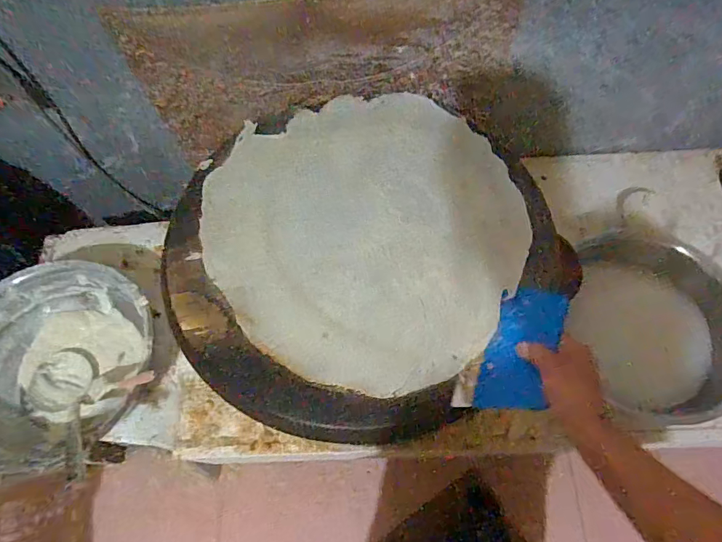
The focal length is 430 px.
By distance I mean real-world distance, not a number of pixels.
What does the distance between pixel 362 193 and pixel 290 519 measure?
1.01 meters

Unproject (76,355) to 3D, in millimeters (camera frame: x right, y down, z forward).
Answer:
(-563, 167, 872)

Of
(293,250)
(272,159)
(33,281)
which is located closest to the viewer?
(293,250)

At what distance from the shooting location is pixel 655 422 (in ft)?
2.57

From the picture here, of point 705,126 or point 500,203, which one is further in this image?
point 705,126

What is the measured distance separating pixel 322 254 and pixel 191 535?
1047mm

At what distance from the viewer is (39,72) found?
2.726 feet

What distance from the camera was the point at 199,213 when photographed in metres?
0.63

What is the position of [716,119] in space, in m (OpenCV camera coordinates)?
(0.754, -0.322, 0.905)

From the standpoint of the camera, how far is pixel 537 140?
94.3 cm

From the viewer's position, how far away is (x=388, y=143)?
2.227 ft

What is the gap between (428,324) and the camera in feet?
1.80

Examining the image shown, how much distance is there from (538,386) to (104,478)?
1251mm

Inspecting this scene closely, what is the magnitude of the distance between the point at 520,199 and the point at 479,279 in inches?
5.28

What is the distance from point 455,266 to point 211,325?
1.084ft

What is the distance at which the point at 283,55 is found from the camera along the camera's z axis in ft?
2.54

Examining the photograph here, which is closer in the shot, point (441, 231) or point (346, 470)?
point (441, 231)

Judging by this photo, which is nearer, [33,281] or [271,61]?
[271,61]

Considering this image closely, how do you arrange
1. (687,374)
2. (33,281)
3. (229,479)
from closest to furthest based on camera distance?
1. (687,374)
2. (33,281)
3. (229,479)

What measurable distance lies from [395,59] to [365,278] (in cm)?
44.0

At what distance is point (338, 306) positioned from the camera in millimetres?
562

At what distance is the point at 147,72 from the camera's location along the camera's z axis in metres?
0.80

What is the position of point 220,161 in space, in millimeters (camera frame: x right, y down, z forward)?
(-218, -170, 679)
